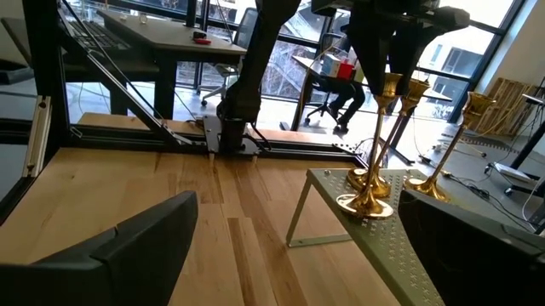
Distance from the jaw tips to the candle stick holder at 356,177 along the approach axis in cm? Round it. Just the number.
28
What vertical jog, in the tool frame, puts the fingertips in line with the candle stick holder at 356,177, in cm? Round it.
12 down
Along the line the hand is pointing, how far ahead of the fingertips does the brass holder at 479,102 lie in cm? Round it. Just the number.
26
